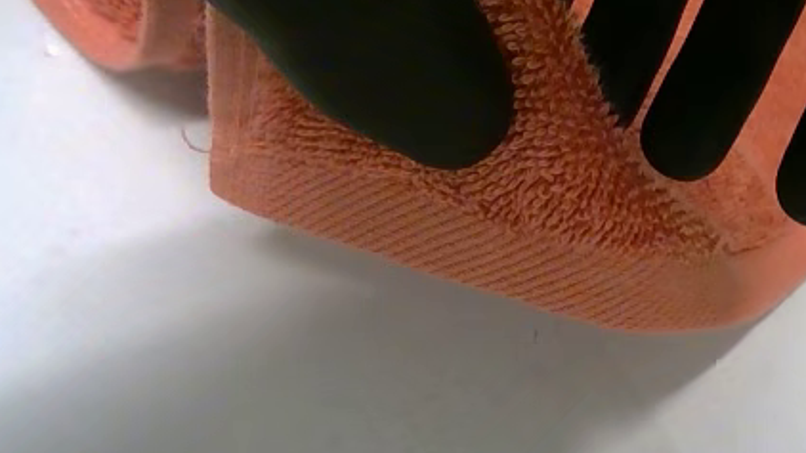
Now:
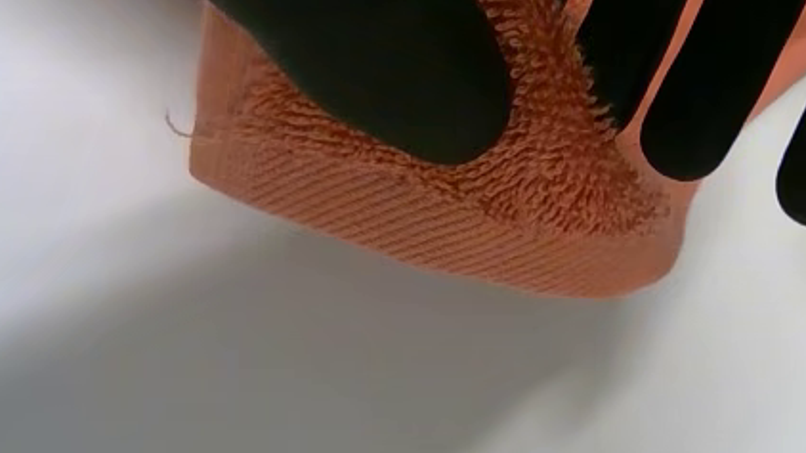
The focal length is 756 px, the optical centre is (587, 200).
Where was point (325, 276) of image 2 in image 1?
out of view
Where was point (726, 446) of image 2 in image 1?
out of view
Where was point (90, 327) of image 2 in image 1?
out of view
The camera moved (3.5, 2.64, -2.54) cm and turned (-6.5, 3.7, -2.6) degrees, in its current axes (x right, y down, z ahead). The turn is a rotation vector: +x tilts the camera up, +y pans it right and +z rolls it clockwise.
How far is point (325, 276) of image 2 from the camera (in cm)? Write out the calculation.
Same point in image 1: out of view, so can't triangulate
Depth ≈ 17.6 cm
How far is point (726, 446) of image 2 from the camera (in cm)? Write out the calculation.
Same point in image 1: out of view, so can't triangulate
Depth ≈ 22.1 cm
